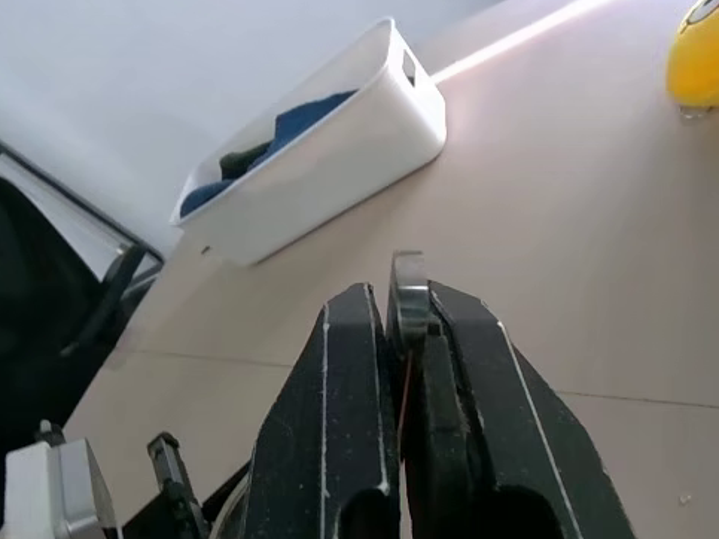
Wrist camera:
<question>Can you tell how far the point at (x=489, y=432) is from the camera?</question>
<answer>It's about 62 millimetres away.</answer>
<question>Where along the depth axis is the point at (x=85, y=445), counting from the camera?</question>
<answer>207 millimetres.</answer>
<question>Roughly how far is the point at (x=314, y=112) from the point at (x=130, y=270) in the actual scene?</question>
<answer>approx 665 millimetres</answer>
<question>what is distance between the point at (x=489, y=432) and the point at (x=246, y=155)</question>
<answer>The distance is about 530 millimetres.</answer>
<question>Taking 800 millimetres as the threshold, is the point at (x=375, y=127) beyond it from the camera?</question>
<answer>no</answer>
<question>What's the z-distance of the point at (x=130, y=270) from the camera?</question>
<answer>1050 millimetres.</answer>
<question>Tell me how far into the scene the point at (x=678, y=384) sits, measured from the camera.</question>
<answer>249 millimetres.</answer>
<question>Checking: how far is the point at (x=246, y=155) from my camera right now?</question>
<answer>I'd say 562 millimetres.</answer>
